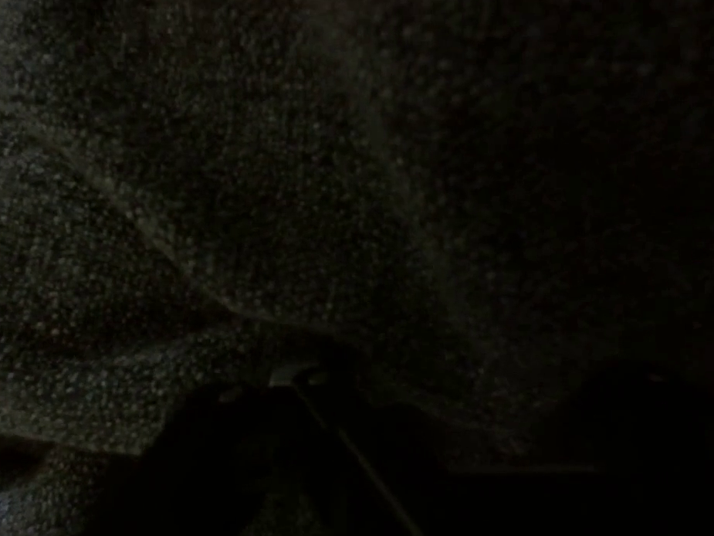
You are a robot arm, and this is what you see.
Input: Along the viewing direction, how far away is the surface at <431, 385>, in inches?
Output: 5.6 in
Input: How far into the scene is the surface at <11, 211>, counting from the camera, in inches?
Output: 6.6 in
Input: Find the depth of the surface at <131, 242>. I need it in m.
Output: 0.159 m
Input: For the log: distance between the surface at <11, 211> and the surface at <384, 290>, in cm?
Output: 11.6 cm
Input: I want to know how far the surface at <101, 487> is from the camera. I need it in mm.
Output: 173 mm
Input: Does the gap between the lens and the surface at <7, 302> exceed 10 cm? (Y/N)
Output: Y
